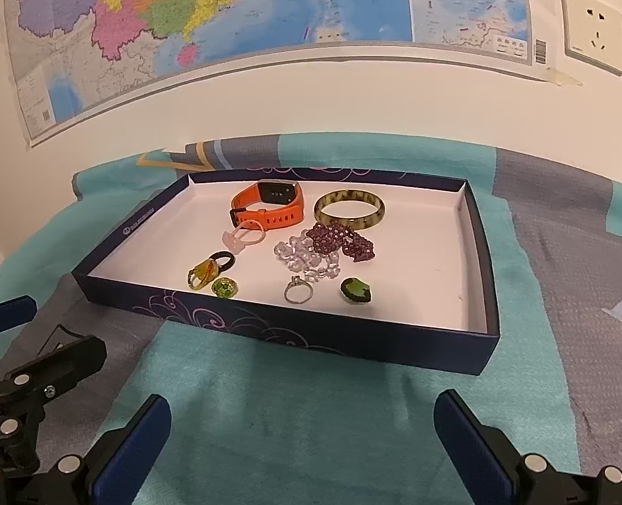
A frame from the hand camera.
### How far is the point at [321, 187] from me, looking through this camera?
0.316 m

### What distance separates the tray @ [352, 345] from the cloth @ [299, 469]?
0.067 m

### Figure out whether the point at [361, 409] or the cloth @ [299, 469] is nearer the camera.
the cloth @ [299, 469]

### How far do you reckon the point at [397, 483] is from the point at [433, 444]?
0.025 m

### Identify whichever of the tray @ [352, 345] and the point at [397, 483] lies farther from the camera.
the tray @ [352, 345]

